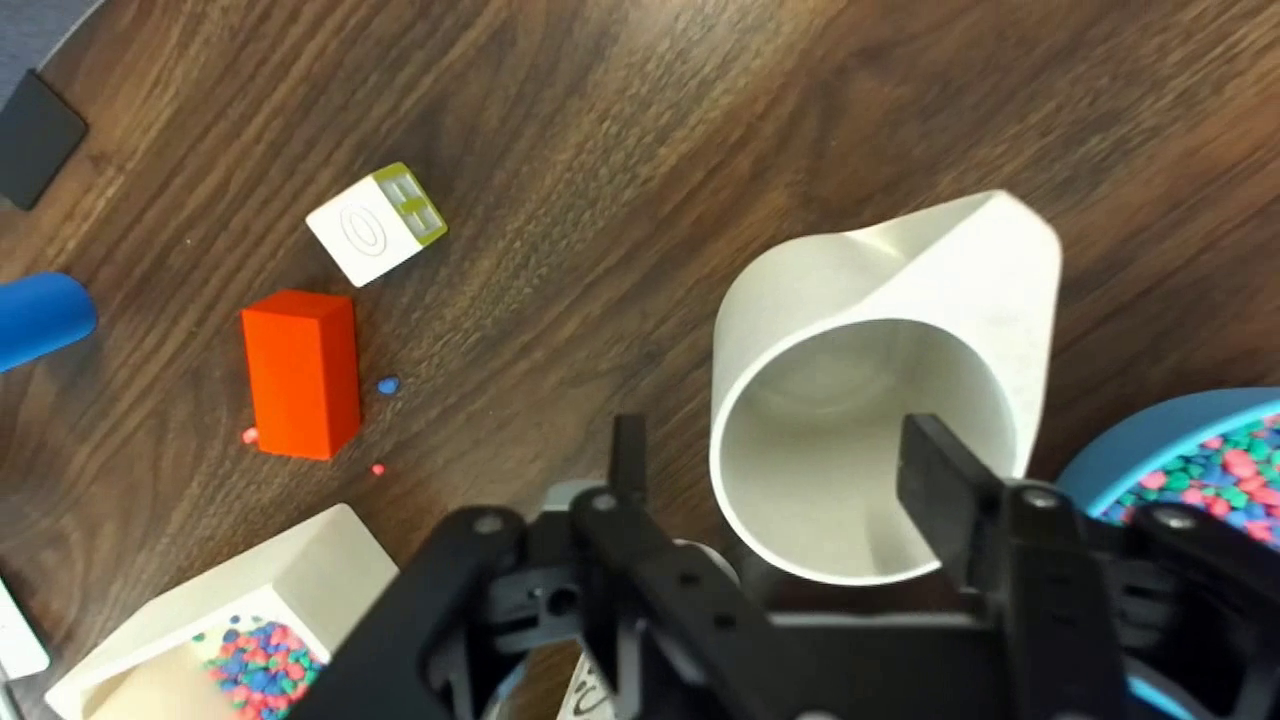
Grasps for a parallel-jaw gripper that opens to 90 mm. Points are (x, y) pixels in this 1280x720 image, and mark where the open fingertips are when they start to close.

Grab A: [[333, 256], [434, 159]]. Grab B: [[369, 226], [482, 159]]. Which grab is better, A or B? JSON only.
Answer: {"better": "A", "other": "finger_hits_object"}

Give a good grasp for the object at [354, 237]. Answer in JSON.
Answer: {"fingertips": [[351, 152], [433, 279]]}

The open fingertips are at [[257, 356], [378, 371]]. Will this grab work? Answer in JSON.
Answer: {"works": true}

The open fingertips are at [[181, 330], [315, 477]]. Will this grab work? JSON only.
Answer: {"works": false, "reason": "slips"}

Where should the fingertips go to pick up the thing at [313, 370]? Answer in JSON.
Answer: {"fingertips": [[245, 284], [376, 442]]}

